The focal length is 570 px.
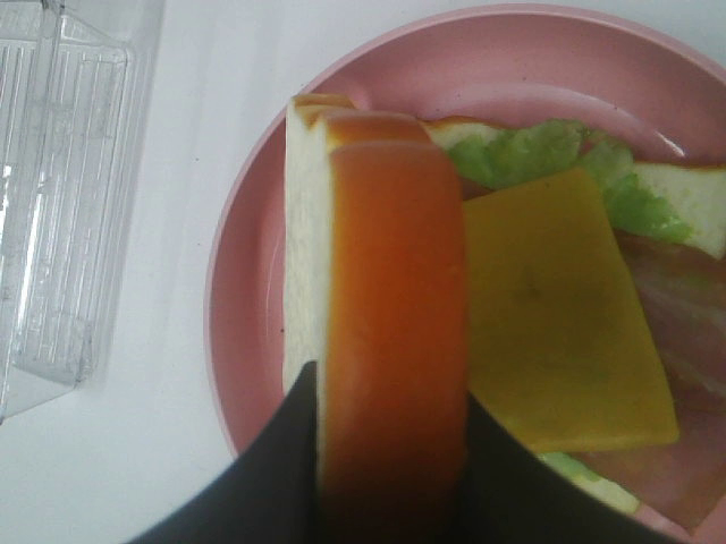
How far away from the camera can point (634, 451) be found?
0.538ft

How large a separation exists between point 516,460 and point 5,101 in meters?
0.33

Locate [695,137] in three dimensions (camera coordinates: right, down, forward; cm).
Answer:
(10.3, -3.6, 17.8)

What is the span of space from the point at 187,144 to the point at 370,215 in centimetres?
21.7

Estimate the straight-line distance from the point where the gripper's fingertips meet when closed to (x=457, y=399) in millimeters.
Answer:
52

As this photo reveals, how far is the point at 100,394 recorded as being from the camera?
0.936ft

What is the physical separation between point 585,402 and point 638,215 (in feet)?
0.20

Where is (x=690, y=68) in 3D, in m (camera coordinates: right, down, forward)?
(0.095, -0.053, 0.167)

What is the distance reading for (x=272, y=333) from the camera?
23.7 centimetres

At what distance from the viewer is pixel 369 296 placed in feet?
0.23

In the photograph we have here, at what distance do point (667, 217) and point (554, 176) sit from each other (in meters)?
0.04

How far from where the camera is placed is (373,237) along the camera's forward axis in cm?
7.1

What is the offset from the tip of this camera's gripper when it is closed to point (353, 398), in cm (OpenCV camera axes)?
(-0.1, -1.4, -5.2)

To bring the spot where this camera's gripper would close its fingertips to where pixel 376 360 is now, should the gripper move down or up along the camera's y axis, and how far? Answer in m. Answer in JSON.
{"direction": "up", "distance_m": 0.018}

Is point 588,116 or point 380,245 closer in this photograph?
point 380,245

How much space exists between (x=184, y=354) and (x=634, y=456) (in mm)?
192

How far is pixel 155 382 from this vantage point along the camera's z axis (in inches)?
10.75

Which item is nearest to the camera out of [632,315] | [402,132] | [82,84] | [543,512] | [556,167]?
[543,512]

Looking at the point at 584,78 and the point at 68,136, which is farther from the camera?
the point at 68,136

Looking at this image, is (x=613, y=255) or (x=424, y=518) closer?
(x=424, y=518)

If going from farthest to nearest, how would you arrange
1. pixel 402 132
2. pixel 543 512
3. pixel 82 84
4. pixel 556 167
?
pixel 82 84, pixel 556 167, pixel 402 132, pixel 543 512

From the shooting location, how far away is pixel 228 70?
0.853 ft

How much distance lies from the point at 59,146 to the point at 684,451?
29.9 centimetres

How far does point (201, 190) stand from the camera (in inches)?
10.42

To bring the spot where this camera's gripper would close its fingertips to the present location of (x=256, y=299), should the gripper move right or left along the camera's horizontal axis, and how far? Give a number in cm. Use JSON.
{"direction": "left", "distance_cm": 4.4}

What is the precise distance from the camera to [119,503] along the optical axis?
28.0 cm

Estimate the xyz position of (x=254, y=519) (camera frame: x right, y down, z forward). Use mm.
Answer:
(-12, 31, 66)
